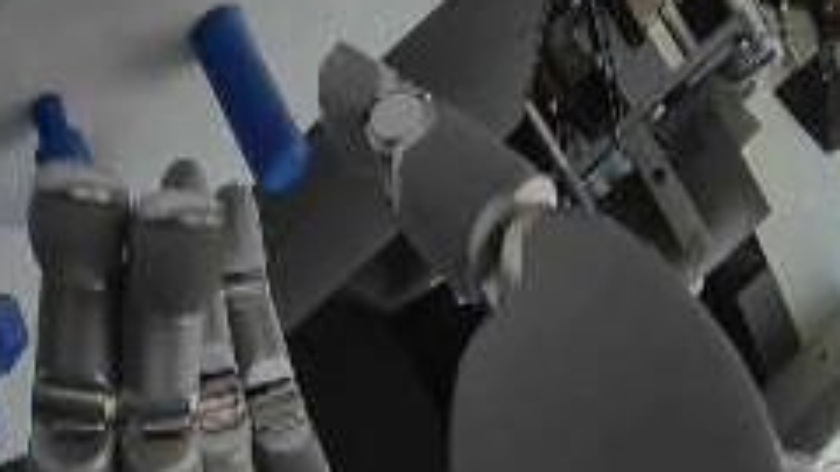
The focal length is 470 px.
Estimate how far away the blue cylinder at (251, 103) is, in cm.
11.0
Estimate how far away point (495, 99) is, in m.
0.405
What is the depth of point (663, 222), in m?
1.067
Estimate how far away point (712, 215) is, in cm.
104.0
